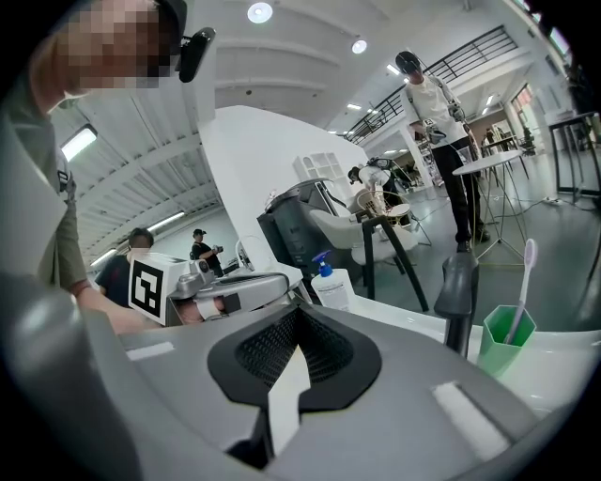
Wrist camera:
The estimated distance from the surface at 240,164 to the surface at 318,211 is 1.9 m.
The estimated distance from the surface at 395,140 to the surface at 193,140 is 6.5 m.
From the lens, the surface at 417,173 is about 4.8 m away.
